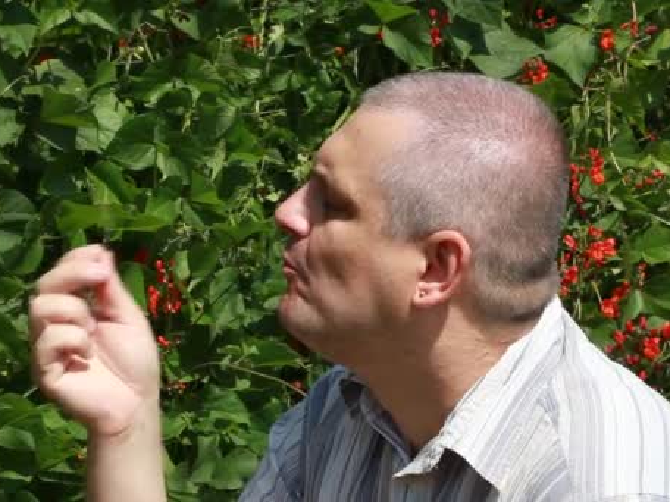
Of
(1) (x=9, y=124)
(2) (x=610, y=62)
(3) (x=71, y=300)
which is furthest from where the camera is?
(2) (x=610, y=62)

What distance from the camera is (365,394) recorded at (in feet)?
8.05

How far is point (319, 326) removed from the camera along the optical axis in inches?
89.1

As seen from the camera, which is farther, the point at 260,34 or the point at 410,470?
the point at 260,34

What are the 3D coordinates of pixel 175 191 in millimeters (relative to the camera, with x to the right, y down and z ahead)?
(-292, -109, 3162)

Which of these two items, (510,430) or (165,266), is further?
(165,266)

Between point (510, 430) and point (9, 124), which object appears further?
point (9, 124)

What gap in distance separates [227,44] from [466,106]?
1.18 m

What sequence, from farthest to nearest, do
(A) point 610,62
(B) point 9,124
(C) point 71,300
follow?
(A) point 610,62 > (B) point 9,124 > (C) point 71,300

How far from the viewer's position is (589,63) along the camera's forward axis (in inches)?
145

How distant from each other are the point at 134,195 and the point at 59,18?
13.5 inches

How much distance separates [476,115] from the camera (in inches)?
87.0

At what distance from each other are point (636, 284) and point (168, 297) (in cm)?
112

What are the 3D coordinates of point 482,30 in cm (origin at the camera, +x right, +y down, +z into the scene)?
(30, -46, 356)

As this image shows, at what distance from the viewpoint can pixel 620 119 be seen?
3.81 m

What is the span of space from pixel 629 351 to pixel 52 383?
1819mm

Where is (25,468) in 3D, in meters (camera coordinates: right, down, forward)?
(-0.54, 0.38, 3.02)

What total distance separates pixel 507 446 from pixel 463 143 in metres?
0.39

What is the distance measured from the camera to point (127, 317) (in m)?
2.27

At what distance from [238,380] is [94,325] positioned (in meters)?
1.11

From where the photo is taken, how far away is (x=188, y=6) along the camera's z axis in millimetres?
3314

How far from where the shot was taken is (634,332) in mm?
3721

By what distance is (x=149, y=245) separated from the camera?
3174 mm
